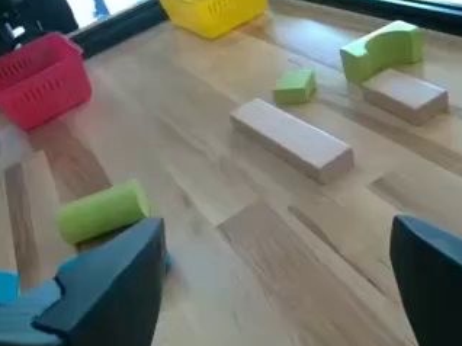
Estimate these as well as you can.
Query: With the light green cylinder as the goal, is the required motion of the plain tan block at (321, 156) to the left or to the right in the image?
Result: left
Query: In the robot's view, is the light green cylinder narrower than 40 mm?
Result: yes
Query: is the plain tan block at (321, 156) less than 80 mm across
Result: yes
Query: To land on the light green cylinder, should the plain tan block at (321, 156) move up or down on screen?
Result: down
